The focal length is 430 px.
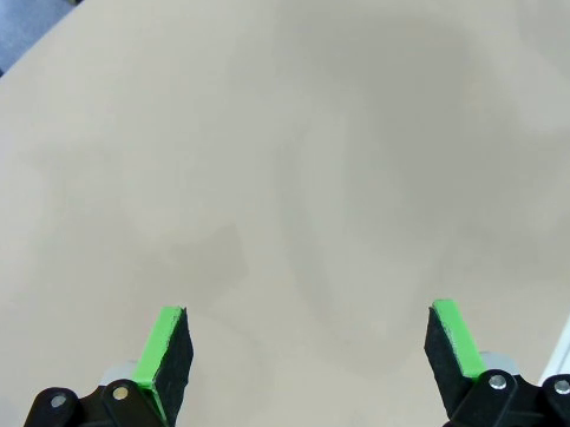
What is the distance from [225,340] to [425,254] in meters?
0.182

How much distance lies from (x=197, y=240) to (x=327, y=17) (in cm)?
25.3

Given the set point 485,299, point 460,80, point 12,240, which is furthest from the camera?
point 460,80

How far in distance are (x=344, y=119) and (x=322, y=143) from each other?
0.103 ft

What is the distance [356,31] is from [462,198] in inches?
7.69

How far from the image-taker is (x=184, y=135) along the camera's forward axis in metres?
0.348

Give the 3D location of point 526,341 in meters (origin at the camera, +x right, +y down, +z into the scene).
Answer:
(0.230, 0.126, 0.354)

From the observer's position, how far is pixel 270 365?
0.317 meters

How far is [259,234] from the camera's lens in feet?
1.111

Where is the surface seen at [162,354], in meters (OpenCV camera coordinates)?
(-0.035, 0.039, 0.113)

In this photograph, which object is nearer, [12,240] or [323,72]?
[12,240]

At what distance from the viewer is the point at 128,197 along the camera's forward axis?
32.9 cm

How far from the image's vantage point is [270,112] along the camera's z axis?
364mm

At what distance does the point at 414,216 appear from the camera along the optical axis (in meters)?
0.363

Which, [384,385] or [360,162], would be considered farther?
[360,162]

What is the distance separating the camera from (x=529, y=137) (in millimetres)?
407

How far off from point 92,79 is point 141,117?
63 millimetres

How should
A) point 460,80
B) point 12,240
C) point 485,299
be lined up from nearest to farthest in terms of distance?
point 12,240 < point 485,299 < point 460,80

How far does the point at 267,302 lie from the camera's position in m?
0.328

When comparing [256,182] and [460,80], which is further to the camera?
[460,80]

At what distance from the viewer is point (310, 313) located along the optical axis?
0.331 meters

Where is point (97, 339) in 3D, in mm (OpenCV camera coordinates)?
(-145, 97, 300)

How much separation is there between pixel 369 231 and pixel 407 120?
0.115m
